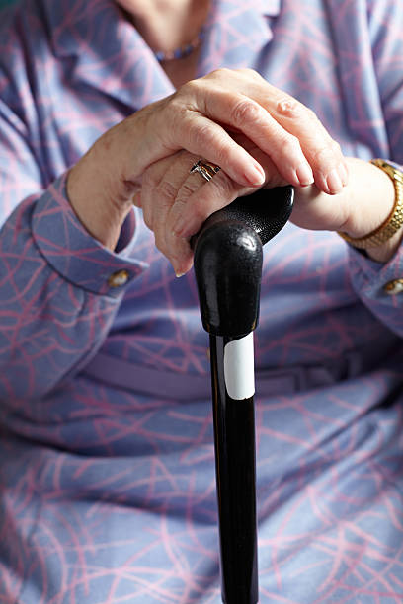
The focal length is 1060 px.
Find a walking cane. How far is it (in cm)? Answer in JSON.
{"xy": [236, 367], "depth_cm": 52.0}
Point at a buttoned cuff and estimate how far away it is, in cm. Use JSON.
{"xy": [82, 246], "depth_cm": 69.3}
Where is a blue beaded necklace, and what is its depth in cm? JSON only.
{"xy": [181, 49], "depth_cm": 82.8}
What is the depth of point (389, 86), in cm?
78.3
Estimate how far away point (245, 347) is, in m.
0.518
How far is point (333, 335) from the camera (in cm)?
80.1
